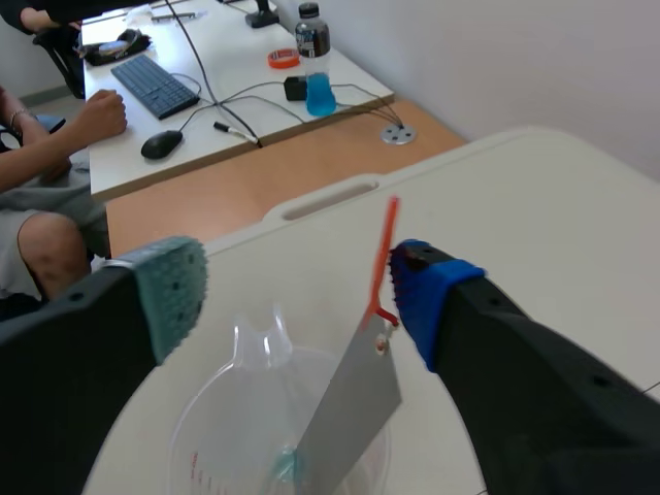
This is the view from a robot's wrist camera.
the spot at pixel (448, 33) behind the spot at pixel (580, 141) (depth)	31.0 centimeters.
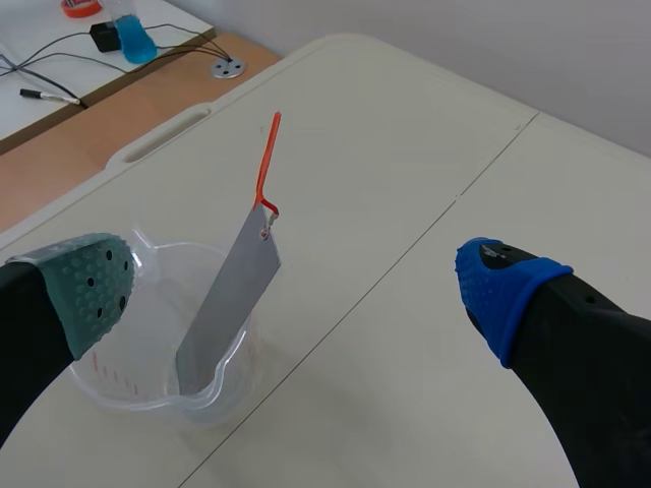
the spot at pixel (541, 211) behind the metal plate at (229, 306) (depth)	12.6 centimeters.
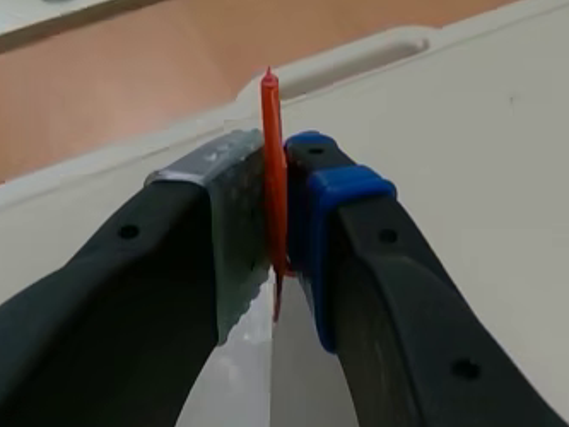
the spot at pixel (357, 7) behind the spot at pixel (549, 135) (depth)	43.0 centimeters.
